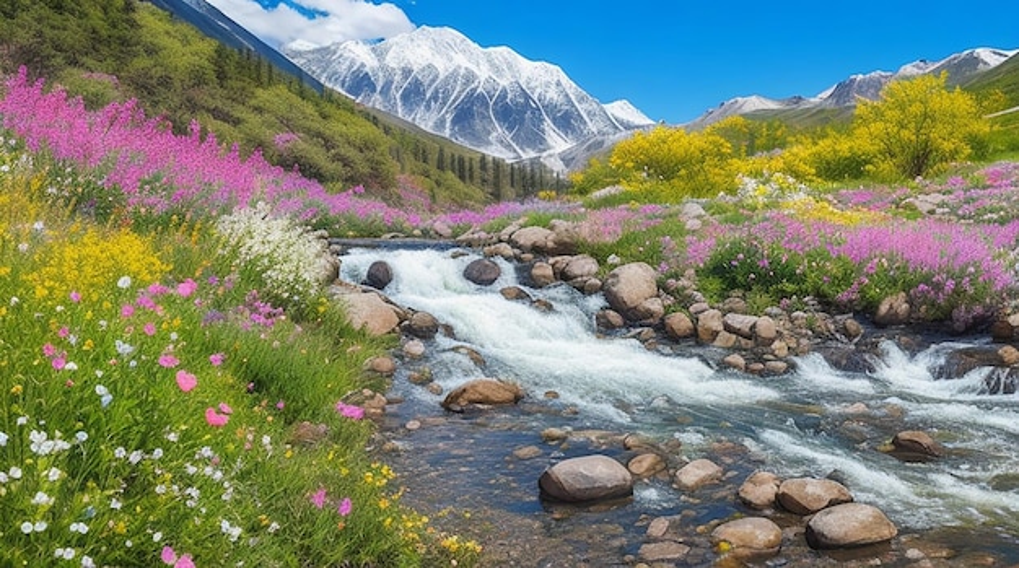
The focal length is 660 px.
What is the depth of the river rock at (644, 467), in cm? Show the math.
Endpoints: (628, 470), (663, 459)
Actual size ≈ 32.9 cm
Size in pixels = √((663 - 628)² + (470 - 459)²) = 37 px
Distance from the camera = focal length × actual size / size in pixels = 660 × 32.9 / 37 = 586.9 cm
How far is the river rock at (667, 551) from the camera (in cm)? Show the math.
Endpoints: (638, 551), (689, 551)
Actual size ≈ 35.3 cm
Size in pixels = 689 - 638 = 51 px
Distance from the camera = focal length × actual size / size in pixels = 660 × 35.3 / 51 = 456.8 cm
